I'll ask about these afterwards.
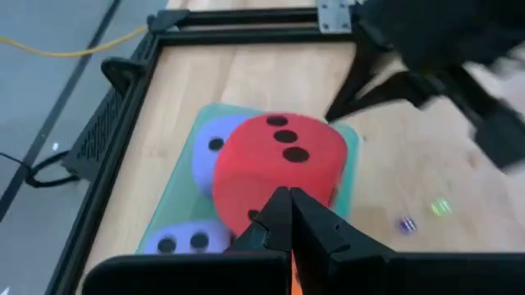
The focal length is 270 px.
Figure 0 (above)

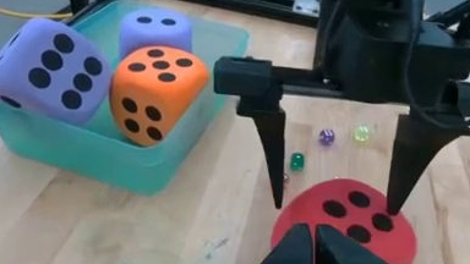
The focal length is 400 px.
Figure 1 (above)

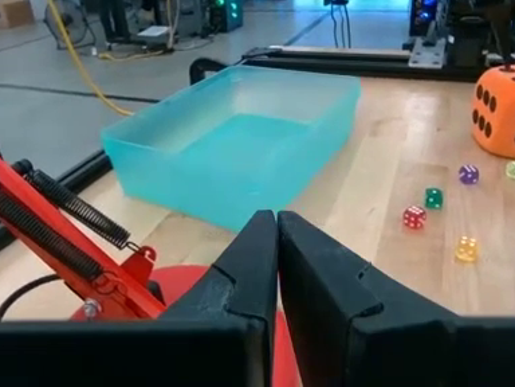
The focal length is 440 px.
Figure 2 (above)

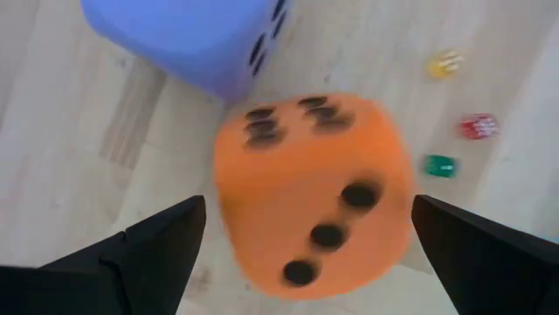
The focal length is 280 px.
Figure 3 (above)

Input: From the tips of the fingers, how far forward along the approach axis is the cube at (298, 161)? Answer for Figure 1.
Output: 0.300m.
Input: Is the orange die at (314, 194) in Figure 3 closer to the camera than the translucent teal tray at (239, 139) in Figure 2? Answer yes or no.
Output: Yes.
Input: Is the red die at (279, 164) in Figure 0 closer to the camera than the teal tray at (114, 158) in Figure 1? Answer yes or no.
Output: Yes.
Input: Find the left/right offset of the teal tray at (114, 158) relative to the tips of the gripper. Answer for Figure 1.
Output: 0.151m to the left.
